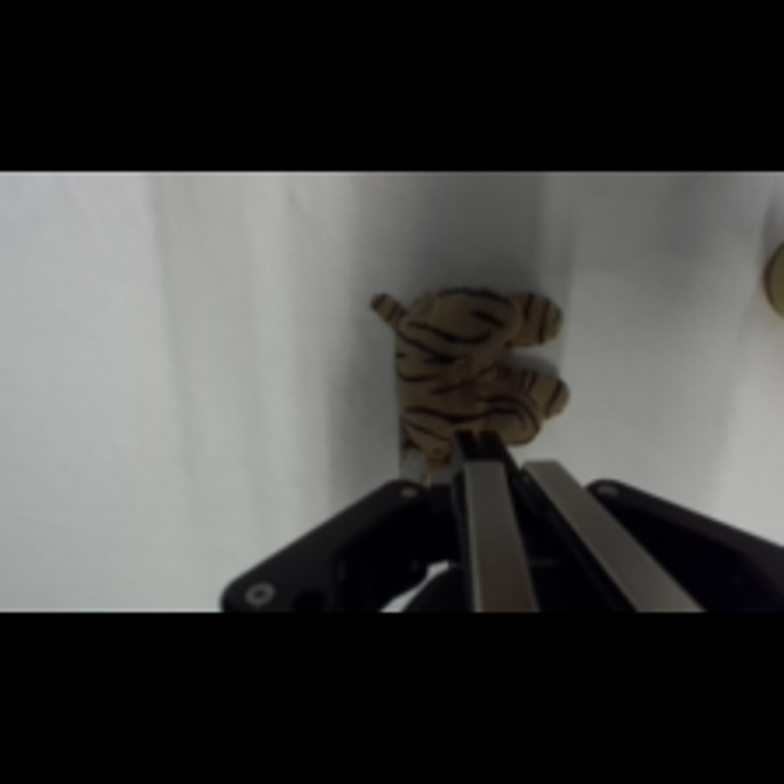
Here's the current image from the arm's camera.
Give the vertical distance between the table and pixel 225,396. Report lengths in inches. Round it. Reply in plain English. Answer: It's 0 inches up.
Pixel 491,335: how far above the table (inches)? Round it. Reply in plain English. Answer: It's 2 inches up.
